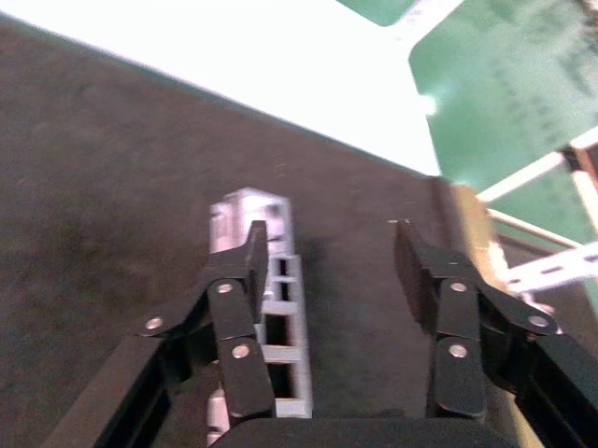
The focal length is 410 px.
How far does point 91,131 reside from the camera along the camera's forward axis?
211mm

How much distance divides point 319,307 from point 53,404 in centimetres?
14.5

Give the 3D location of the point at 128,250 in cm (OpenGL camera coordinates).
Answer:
(-8.2, -1.3, -19.7)

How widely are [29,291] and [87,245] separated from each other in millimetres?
30

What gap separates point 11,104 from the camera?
0.640ft

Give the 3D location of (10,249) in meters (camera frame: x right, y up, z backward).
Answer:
(-0.120, -0.011, -0.170)

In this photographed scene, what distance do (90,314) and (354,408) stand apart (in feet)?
0.520

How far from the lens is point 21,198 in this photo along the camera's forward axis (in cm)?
18.1

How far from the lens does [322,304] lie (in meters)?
0.256

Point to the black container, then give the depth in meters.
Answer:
[53,187], 0.190 meters

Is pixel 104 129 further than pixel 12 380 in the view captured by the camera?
Yes

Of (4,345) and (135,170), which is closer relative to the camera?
(4,345)

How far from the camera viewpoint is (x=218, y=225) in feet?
0.752

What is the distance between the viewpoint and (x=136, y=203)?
0.684 ft

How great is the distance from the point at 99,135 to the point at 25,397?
0.126m

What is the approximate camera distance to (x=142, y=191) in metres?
0.213

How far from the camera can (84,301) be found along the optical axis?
177 millimetres
